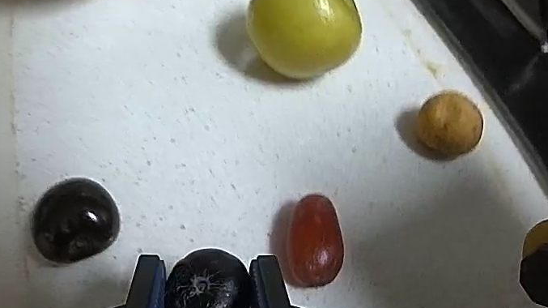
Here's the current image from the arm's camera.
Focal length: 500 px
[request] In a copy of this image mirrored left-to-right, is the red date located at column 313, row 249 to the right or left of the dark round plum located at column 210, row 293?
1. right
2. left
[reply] 2. left
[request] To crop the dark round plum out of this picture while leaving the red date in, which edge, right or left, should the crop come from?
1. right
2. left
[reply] 2. left
